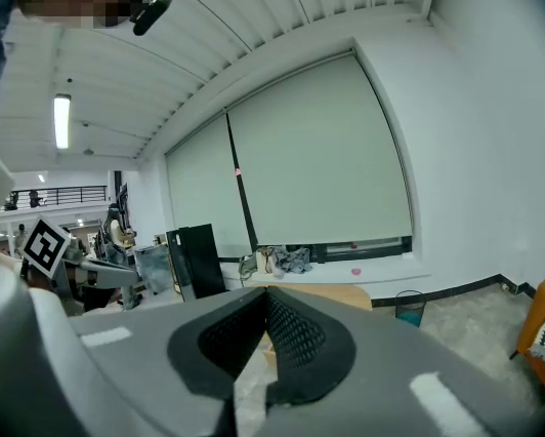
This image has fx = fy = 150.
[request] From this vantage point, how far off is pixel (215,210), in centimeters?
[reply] 213.2 cm
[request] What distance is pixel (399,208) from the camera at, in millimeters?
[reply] 1115 mm
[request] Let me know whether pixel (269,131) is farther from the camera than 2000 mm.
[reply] no
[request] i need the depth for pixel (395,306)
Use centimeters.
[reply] 107.7 cm
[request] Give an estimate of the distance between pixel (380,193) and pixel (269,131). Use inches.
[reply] 51.0 in
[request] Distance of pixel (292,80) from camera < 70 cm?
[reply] no
